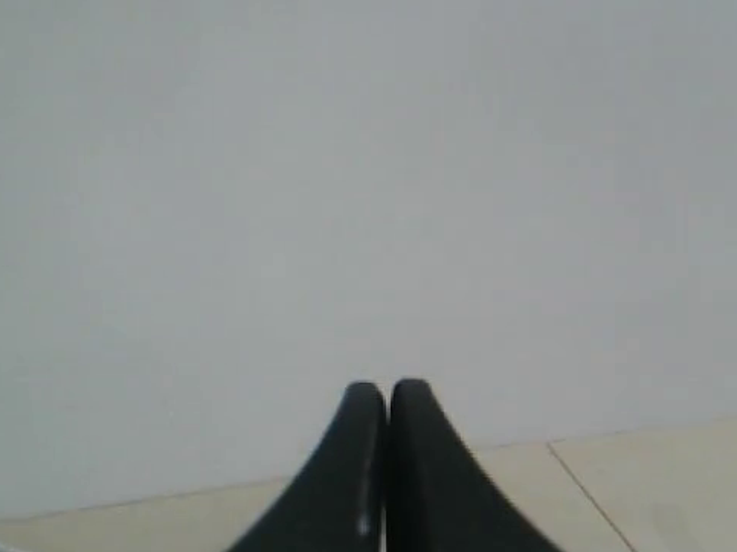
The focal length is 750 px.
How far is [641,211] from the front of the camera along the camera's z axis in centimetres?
72.2

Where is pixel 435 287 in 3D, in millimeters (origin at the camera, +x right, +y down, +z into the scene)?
(63, 11, 707)

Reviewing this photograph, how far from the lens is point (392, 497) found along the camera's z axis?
0.11m

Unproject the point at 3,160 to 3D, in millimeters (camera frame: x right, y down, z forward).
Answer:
(-282, -90, 594)

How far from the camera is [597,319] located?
756 millimetres

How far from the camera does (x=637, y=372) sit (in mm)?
788

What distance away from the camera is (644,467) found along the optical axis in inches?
30.24

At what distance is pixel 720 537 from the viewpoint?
2.179 feet

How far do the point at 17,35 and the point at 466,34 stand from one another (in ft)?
1.15

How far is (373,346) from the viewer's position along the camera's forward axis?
2.351 ft

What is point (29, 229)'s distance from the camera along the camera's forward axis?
0.62 meters

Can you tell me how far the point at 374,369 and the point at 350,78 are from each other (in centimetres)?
27.6

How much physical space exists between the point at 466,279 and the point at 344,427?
618 mm

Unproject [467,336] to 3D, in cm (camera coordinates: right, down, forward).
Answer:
(9.7, 5.9, 73.3)

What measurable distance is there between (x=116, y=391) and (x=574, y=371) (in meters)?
0.44

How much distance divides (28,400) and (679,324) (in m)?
0.63

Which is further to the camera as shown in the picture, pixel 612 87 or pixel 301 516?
pixel 612 87

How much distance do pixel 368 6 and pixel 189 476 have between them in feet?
1.49

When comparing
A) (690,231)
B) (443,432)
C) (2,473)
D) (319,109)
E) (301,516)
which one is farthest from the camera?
(690,231)

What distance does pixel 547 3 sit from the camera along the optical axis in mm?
630

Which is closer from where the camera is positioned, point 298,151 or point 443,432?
point 443,432

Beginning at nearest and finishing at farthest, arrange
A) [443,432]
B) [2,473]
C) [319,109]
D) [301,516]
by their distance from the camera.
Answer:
1. [301,516]
2. [443,432]
3. [319,109]
4. [2,473]
